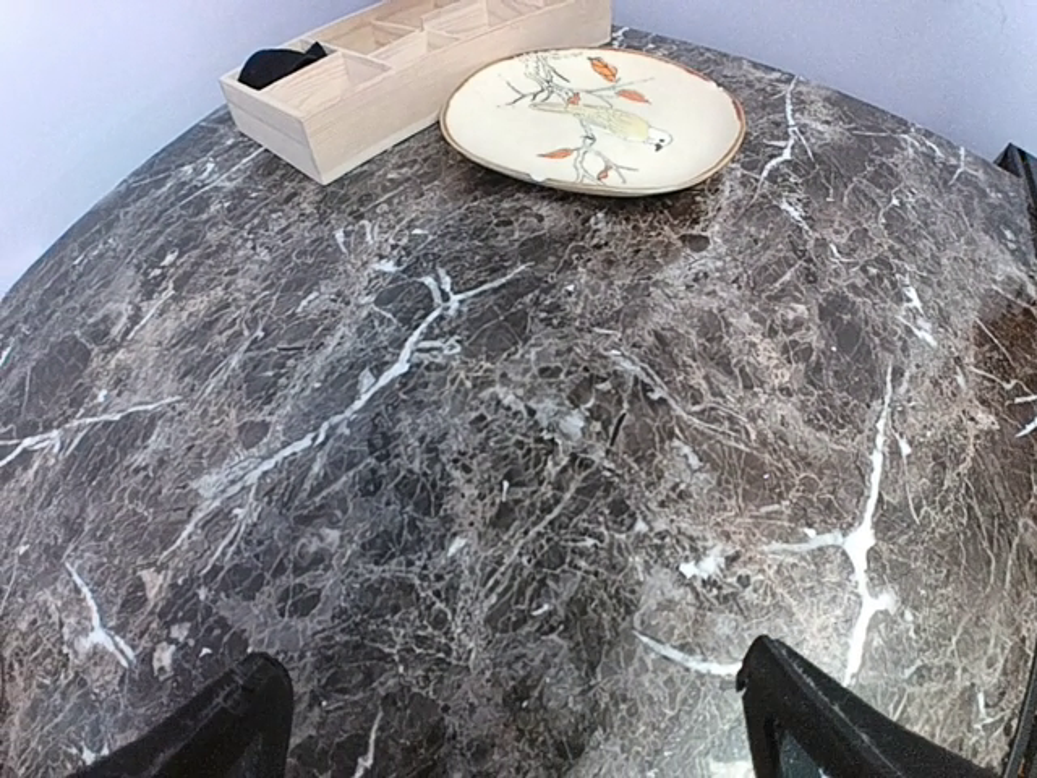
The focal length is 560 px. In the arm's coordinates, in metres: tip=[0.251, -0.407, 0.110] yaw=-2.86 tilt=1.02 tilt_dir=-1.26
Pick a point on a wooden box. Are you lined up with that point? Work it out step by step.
Wooden box: at (397, 89)
Going straight down, the gripper lands at: (531, 705)
Gap right in the picture ≈ -0.076 m
Gap up in the picture ≈ 0.349 m
Picture right, in the arm's axes = (cos(yaw), sin(yaw)) = (cos(-2.86), sin(-2.86)) = (-0.961, -0.278)
Picture up, in the arm's axes = (-sin(yaw), cos(yaw)) = (0.278, -0.961)
Move = gap right × picture right + gap up × picture up = -0.076 × (-0.961, -0.278) + 0.349 × (0.278, -0.961) = (0.170, -0.314) m
Target = tip + move = (0.251, -0.407) + (0.170, -0.314) = (0.421, -0.721) m
Distance to move = √(0.170² + (-0.314)²) = 0.357 m
Lined up (within 0.02 m)? 0.357 ≥ 0.02, so no
